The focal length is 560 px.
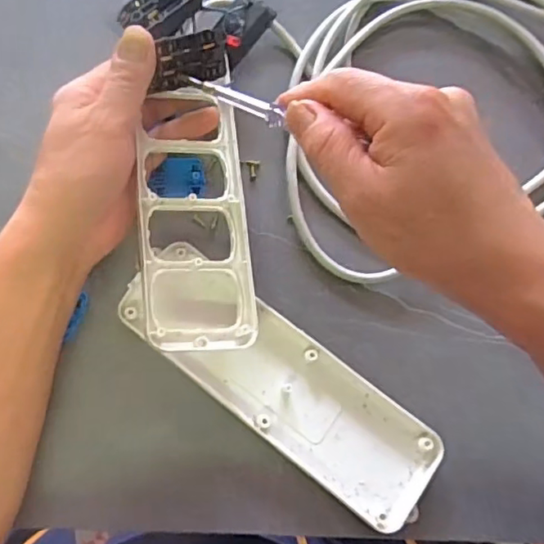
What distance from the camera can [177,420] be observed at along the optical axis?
1.136 ft

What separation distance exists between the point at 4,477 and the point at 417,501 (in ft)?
0.76

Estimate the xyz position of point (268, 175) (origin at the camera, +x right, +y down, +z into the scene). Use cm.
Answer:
(-0.6, -6.8, 39.7)

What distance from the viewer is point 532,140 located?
44.9 cm

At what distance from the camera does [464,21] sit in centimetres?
46.0

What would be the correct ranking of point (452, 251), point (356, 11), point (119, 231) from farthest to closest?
1. point (356, 11)
2. point (119, 231)
3. point (452, 251)

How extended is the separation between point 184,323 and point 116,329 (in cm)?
4.4

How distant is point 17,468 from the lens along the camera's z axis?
0.29 metres

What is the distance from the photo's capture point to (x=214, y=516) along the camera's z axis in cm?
33.4

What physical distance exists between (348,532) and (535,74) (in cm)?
35.5

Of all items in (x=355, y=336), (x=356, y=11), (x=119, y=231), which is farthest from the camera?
(x=356, y=11)

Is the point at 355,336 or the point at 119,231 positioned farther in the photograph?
the point at 355,336

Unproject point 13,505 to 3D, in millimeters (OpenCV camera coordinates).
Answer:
(-141, 127, 288)

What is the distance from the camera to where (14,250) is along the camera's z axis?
0.28 metres

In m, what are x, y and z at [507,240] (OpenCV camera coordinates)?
(0.091, -0.014, 0.250)

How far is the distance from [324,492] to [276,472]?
2.9cm

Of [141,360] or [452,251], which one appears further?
[141,360]

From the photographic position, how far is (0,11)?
0.39m

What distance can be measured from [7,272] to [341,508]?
232mm

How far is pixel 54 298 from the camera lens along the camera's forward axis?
0.964 feet

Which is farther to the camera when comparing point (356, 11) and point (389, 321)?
point (356, 11)

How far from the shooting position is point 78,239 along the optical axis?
299mm

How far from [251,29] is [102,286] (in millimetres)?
208
